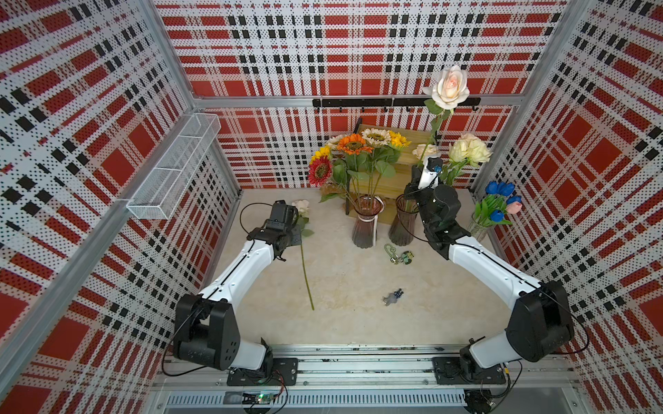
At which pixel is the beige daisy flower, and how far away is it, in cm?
(379, 139), 75.0 cm
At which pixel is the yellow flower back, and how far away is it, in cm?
(325, 150), 75.4 cm
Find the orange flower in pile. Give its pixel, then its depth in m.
(353, 145), 0.752 m
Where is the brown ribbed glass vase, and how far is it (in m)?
(400, 234), 0.985 m
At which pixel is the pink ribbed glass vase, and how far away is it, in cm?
(368, 208), 94.2 cm
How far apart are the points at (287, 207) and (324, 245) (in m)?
0.39
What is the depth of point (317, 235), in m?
1.08
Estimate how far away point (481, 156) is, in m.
0.71
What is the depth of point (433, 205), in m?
0.60
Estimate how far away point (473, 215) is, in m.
0.90
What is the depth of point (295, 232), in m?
0.80
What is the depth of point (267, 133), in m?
1.05
